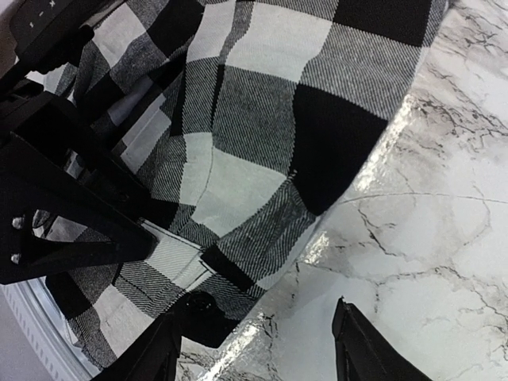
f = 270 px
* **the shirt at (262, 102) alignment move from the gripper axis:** right 0.5 centimeters, up 7.2 centimeters
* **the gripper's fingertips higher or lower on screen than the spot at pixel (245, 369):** higher
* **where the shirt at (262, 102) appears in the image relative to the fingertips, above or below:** above
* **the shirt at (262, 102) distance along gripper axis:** 5.1 centimeters
